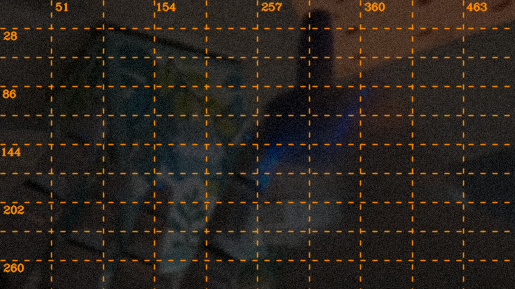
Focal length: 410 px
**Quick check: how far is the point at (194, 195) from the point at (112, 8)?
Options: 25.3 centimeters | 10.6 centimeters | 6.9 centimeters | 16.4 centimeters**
10.6 centimeters

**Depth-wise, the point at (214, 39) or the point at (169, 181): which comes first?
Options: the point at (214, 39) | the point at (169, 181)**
the point at (169, 181)

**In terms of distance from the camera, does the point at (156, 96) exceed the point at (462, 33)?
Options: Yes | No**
No

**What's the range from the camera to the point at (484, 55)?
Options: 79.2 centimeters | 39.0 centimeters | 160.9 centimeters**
39.0 centimeters

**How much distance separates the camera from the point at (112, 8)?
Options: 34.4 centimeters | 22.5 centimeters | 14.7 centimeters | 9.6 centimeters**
22.5 centimeters

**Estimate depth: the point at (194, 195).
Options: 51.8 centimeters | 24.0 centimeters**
24.0 centimeters

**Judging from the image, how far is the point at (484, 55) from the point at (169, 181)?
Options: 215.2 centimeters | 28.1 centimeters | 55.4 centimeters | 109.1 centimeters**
28.1 centimeters

